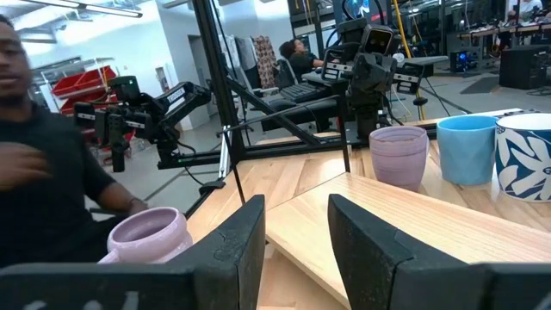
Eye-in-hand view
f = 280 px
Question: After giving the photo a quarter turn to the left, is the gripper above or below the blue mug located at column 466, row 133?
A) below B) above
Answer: A) below

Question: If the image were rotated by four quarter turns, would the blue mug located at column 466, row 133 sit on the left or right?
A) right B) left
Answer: A) right

